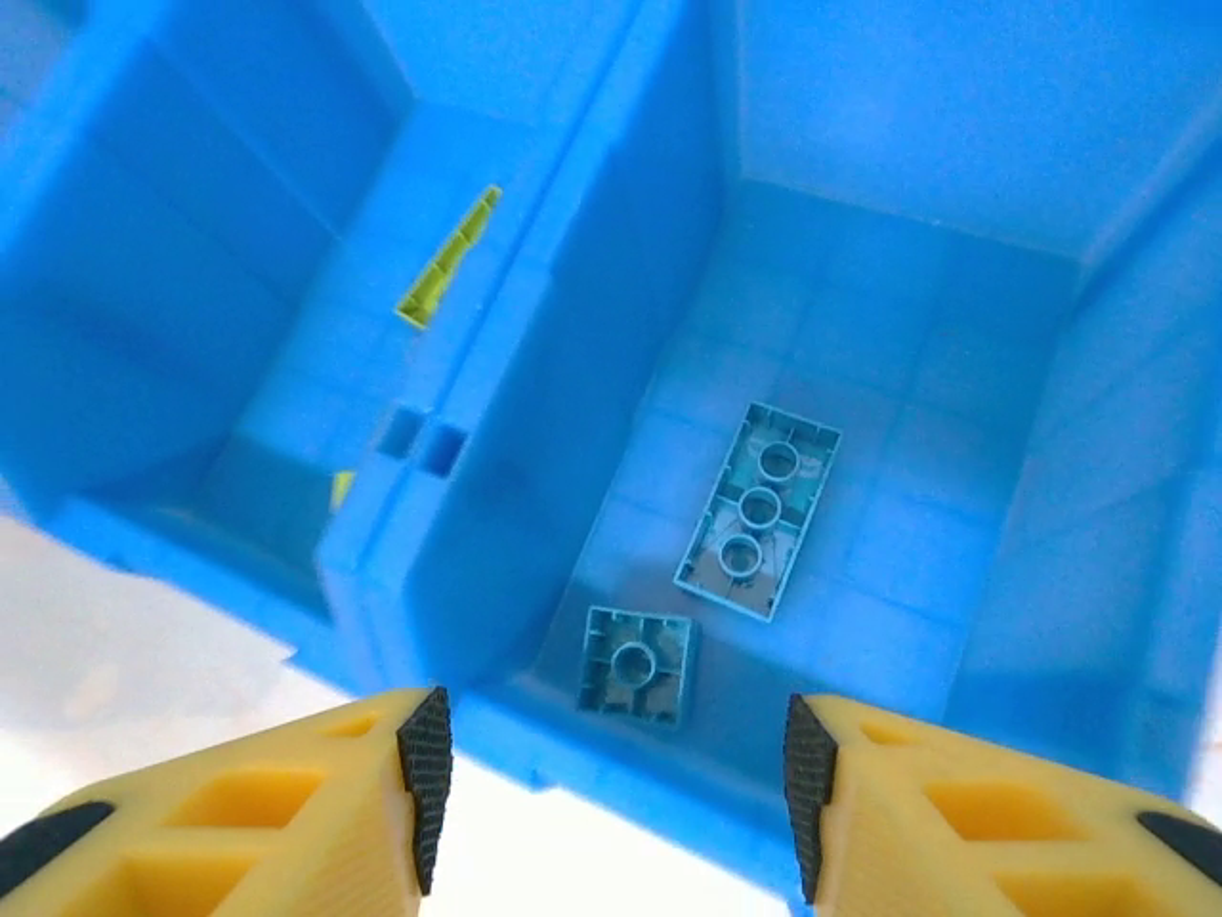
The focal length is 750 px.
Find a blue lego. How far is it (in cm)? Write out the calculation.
Position in the image: (638, 654)
Edges: (583, 659), (689, 673)
Size in pixels = √((689 − 583)² + (673 − 659)²) = 107 px
True size ≈ 3.4 cm
Distance from the camera = focal length × true size ÷ size in pixels = 750 × 3.4 ÷ 107 = 23.8 cm
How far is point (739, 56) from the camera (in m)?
0.232
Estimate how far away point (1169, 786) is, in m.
0.121
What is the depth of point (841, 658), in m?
0.236
